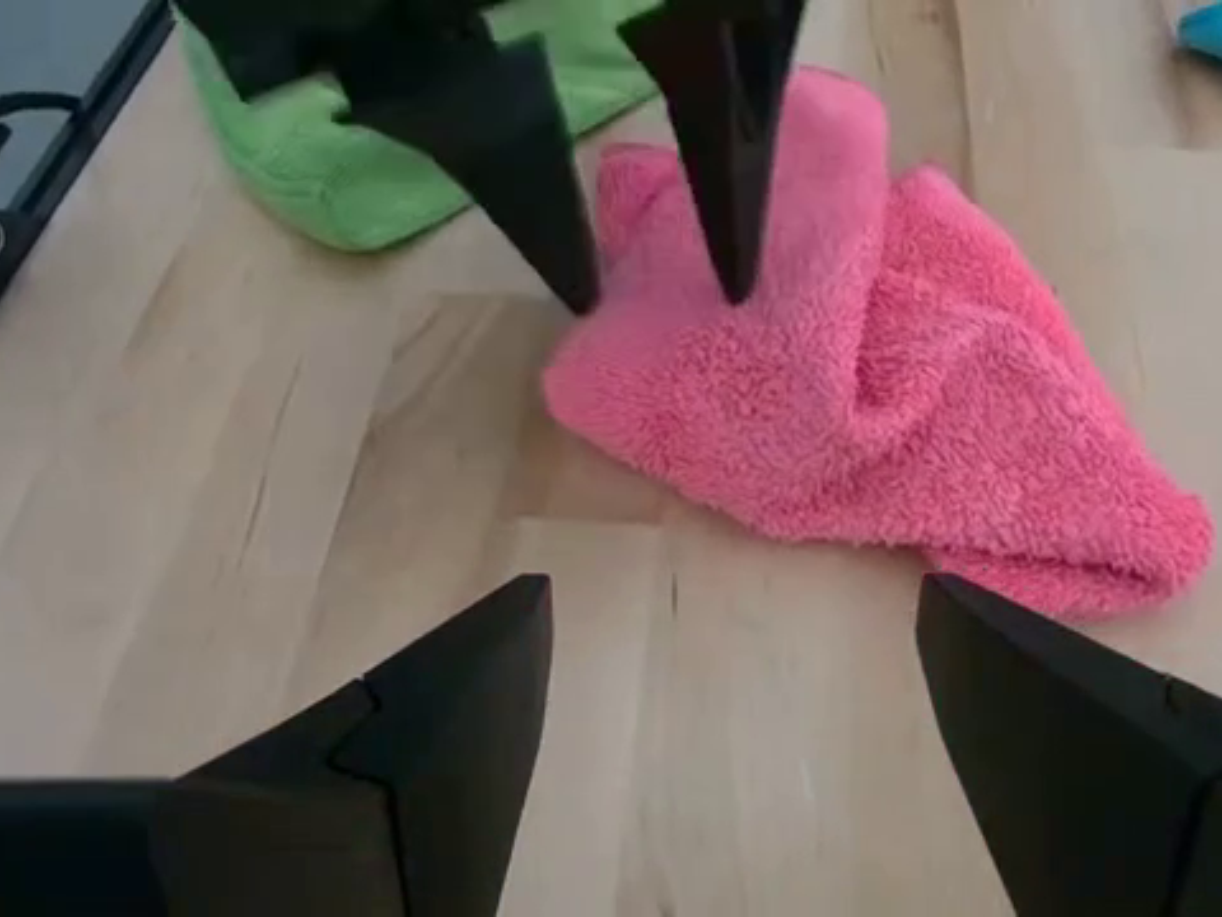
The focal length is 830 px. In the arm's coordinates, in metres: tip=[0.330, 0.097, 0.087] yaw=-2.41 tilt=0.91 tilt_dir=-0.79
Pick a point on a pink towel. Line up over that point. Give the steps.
Pink towel: pixel (884, 383)
Spot straight below the gripper: (743, 762)
Error right in the image ≈ 0.039 m
Error up in the image ≈ 0.085 m
Image right, in the arm's axes = (cos(yaw), sin(yaw)) = (cos(-2.41), sin(-2.41)) = (-0.744, -0.668)
Image up, in the arm's axes = (-sin(yaw), cos(yaw)) = (0.668, -0.744)
Move = error right × image right + error up × image up = 0.039 × (-0.744, -0.668) + 0.085 × (0.668, -0.744) = (0.028, -0.089) m
Goal = tip + move = (0.330, 0.097) + (0.028, -0.089) = (0.358, 0.008) m
Distance to move = √(0.028² + (-0.089)²) = 0.093 m
Lined up before moving (within 0.02 m)? 0.093 ≥ 0.02, so no
